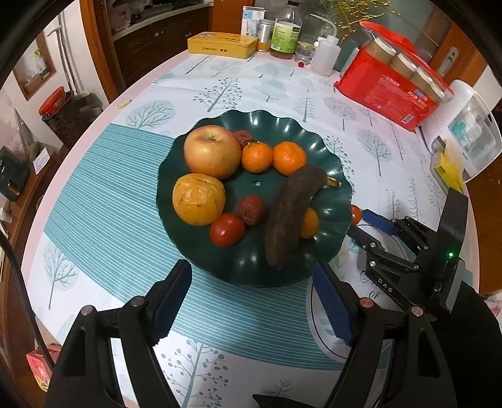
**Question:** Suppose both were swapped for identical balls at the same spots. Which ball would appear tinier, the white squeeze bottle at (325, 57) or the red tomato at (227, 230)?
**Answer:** The white squeeze bottle.

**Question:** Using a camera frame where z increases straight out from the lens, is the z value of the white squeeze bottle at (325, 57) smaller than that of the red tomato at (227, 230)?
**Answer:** No.

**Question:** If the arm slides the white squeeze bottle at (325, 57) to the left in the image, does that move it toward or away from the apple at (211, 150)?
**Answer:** Toward.

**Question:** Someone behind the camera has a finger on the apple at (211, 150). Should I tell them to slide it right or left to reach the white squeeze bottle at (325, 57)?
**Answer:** Right.

